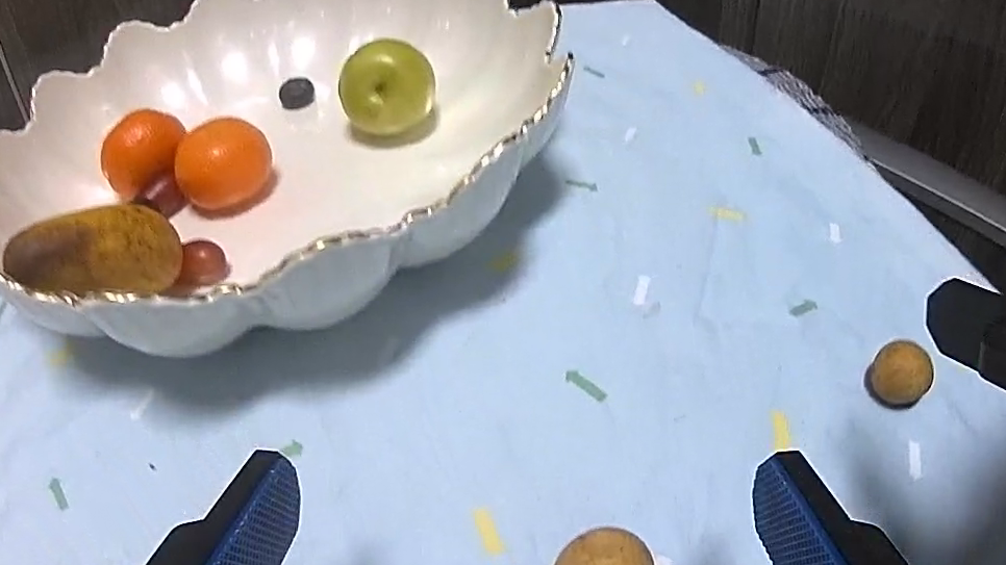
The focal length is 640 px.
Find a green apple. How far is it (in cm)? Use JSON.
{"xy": [385, 85], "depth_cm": 28.3}
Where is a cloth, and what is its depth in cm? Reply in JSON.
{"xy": [680, 297], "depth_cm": 23.5}
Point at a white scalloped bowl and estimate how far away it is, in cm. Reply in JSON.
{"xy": [351, 212], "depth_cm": 27.0}
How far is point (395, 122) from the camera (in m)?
0.291
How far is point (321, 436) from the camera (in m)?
0.197
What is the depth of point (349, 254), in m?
0.168
